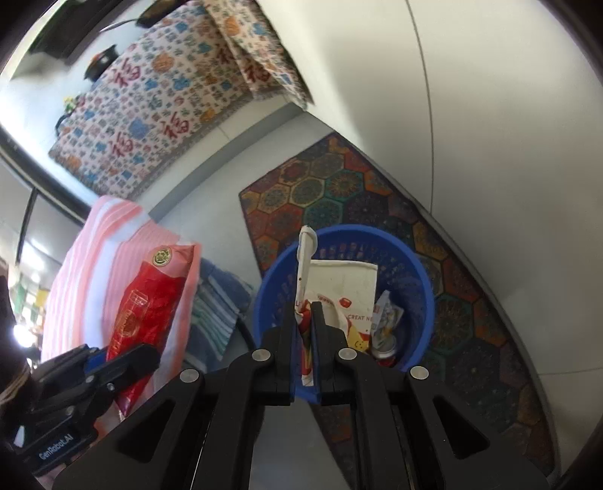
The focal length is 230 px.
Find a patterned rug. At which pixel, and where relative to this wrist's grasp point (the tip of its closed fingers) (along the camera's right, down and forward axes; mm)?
[339,189], offset (125, -224, 560)

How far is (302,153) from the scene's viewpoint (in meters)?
0.858

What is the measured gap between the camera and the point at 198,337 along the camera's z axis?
0.378 m

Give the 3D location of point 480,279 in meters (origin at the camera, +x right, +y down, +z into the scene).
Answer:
(0.390, 0.063, 0.384)

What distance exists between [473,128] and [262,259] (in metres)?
0.606

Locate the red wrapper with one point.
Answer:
(151, 302)

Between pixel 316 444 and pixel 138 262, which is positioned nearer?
pixel 138 262

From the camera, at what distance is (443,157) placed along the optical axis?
10.69 inches

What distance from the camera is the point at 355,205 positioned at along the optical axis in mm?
636

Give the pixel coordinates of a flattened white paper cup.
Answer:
(343, 287)

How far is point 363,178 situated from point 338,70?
1.196 feet

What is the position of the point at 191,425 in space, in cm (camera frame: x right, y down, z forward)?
(-3.2, 5.2, 4.9)

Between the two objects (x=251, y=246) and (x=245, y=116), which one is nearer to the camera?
(x=251, y=246)

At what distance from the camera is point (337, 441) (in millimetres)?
362

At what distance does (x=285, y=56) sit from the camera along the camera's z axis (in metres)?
0.499

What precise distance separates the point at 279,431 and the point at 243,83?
1.180m

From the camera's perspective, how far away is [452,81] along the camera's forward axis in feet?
0.519

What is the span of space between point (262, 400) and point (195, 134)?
3.479 feet

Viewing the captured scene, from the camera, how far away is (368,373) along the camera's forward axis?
67 millimetres

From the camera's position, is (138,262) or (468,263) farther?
(468,263)
